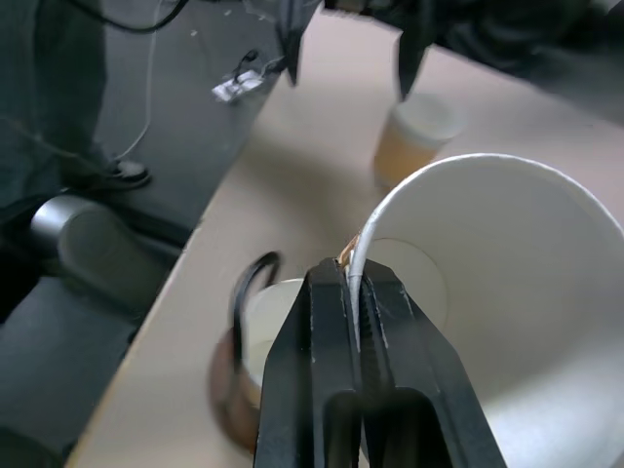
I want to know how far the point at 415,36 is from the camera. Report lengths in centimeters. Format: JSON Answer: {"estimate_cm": 22.6}
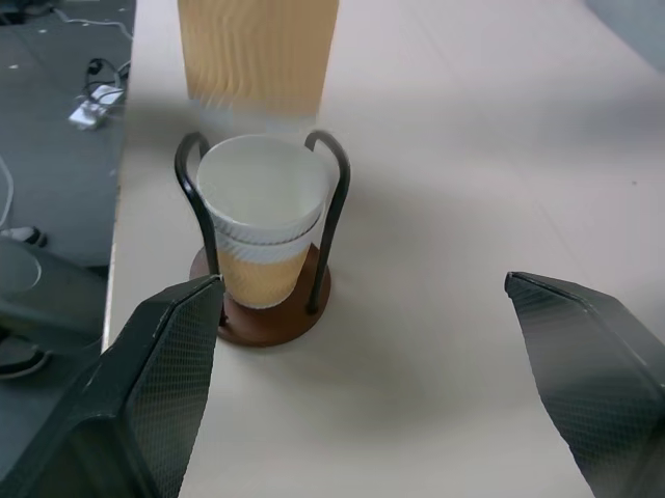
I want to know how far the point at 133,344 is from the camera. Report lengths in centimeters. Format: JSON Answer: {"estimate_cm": 6.6}
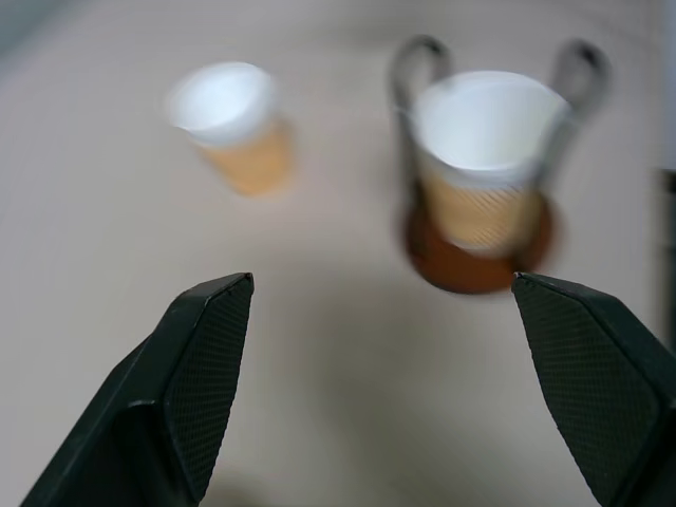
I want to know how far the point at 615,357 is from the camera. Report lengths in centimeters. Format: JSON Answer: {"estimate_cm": 6.6}
